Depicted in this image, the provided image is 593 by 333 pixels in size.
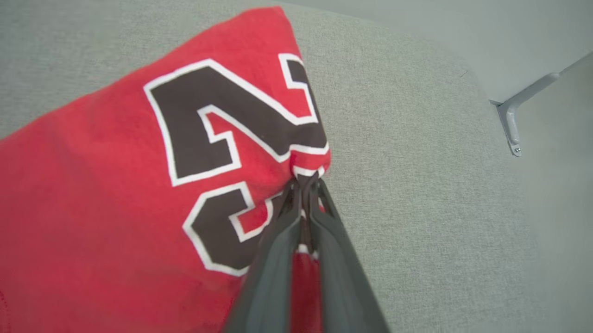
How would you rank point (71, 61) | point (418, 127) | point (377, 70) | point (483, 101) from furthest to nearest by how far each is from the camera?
point (483, 101)
point (377, 70)
point (418, 127)
point (71, 61)

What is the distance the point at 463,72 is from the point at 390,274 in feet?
1.03

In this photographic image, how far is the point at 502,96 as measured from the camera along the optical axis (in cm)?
71.9

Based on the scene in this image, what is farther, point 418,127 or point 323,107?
point 418,127

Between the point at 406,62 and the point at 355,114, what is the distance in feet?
0.43

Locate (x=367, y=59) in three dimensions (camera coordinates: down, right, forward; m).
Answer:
(-0.128, 0.084, 0.272)

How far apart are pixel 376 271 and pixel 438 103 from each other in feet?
0.70

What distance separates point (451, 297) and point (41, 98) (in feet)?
1.20

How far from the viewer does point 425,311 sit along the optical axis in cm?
18.0

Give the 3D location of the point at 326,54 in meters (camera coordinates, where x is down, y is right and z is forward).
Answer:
(-0.126, 0.034, 0.257)

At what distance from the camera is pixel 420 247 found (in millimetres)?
197

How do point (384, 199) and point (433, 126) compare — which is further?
point (433, 126)

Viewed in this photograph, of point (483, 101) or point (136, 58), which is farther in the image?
point (483, 101)

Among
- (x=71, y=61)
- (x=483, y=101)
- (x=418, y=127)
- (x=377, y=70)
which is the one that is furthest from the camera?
(x=483, y=101)

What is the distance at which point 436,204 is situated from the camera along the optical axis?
216 millimetres

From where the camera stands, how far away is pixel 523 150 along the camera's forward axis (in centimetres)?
72.2

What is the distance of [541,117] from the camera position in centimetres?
75.6

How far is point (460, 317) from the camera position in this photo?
18.6cm

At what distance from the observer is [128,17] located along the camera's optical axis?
0.22 metres

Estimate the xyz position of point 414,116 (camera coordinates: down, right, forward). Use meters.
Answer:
(-0.055, 0.131, 0.253)

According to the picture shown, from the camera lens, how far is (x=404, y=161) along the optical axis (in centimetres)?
22.5

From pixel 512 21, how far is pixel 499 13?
0.04 meters

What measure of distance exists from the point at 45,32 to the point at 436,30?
717mm
